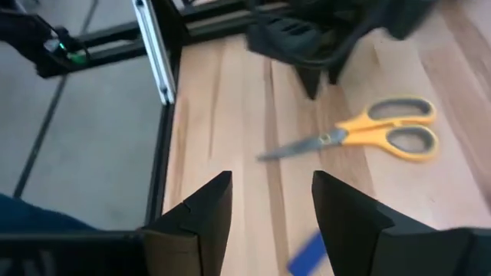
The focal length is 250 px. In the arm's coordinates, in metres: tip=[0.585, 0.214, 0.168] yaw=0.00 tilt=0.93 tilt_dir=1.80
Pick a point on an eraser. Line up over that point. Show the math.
Eraser: at (308, 251)
Where the gripper would land: (306, 238)
Offset right in the picture ≈ 0.001 m
Offset up in the picture ≈ -0.011 m
Picture right, in the arm's axes = (cos(yaw), sin(yaw)) = (cos(0.00), sin(0.00)) = (1.000, 0.000)
Picture up, in the arm's axes = (-sin(yaw), cos(yaw)) = (0.000, 1.000)
Move = offset right × picture right + offset up × picture up = 0.001 × (1.000, 0.000) + (-0.011) × (0.000, 1.000) = (0.001, -0.011) m
New position = tip + move = (0.585, 0.214) + (0.001, -0.011) = (0.586, 0.203) m
Length of the move = √(0.001² + (-0.011)²) = 0.011 m
Already lined up (within 0.02 m)? 0.011 < 0.02, so yes
